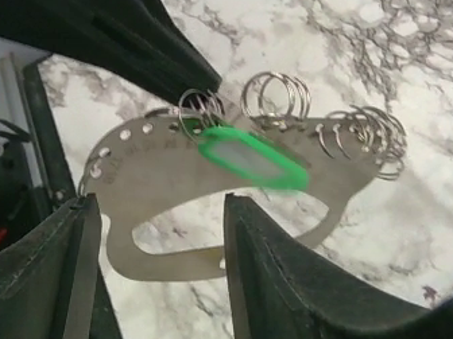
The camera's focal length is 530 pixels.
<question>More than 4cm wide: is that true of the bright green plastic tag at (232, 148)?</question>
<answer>no</answer>
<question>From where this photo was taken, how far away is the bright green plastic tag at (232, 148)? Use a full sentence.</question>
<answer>The distance between the lens and the bright green plastic tag at (232, 148) is 19.0cm.</answer>
